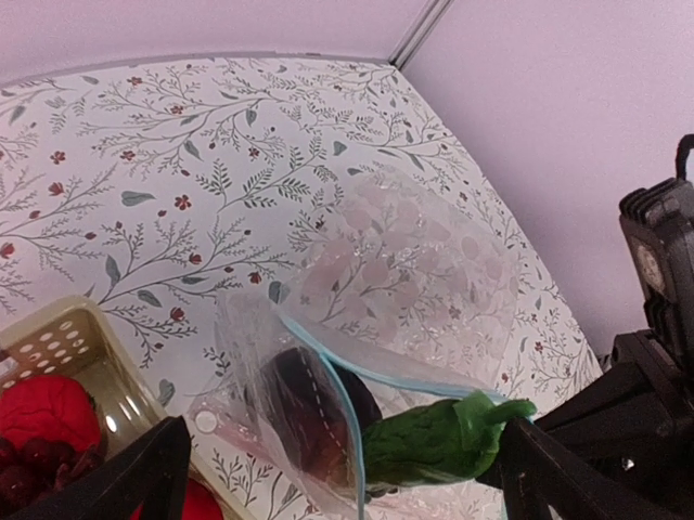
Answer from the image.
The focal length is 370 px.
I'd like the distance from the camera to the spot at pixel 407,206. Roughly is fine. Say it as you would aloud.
forty-six centimetres
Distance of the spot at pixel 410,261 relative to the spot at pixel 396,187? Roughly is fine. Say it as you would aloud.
eleven centimetres
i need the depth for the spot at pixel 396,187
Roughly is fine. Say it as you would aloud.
forty-seven centimetres
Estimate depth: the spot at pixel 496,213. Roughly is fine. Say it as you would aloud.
fifty-six centimetres
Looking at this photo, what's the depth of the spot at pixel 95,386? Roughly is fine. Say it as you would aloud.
twenty-one centimetres
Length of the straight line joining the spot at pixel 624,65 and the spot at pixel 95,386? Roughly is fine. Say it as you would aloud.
seventy-five centimetres
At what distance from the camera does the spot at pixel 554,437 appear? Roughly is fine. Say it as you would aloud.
eleven centimetres
